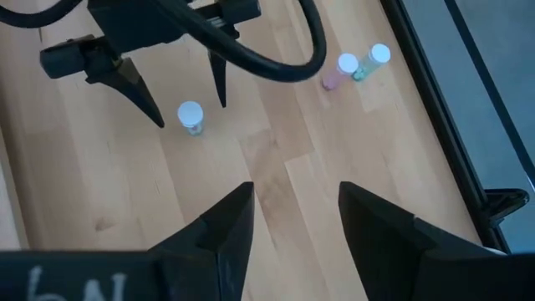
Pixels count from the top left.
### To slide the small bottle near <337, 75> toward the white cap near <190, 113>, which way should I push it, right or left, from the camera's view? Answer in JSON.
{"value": "left"}

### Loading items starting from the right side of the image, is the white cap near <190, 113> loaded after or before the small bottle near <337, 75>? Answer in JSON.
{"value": "after"}

